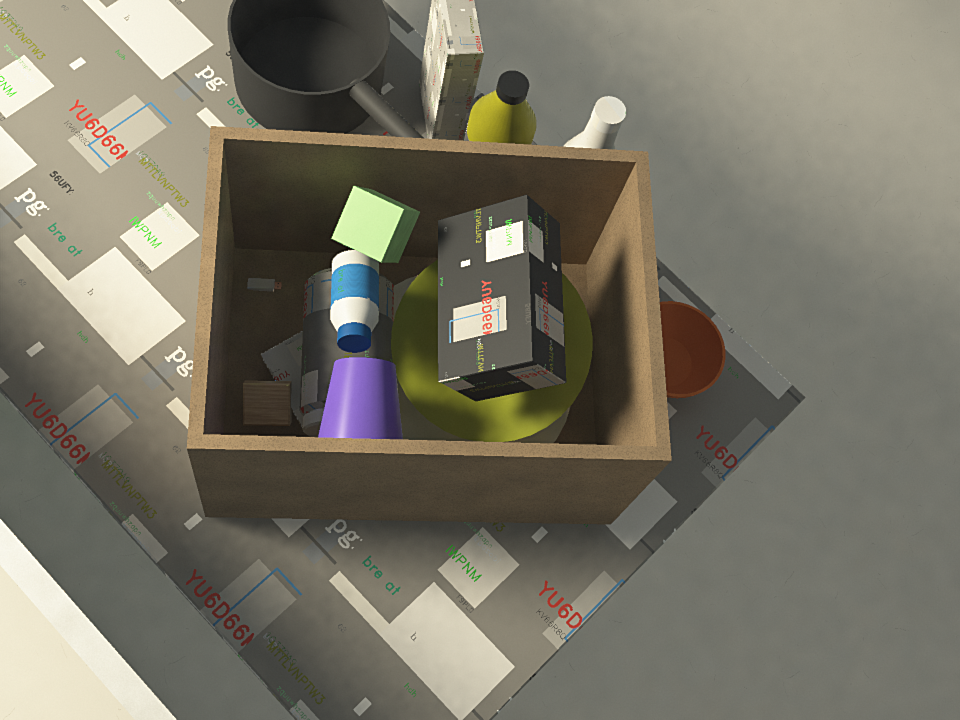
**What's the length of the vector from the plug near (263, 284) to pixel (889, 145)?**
~1.67m

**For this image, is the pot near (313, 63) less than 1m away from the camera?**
no

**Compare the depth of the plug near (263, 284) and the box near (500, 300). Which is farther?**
the plug

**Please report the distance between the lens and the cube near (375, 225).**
~1.11m

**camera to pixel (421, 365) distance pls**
~1.18m

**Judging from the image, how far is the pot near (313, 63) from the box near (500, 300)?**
~0.47m

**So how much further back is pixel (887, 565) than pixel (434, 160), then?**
~1.05m

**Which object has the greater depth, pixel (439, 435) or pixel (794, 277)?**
pixel (794, 277)

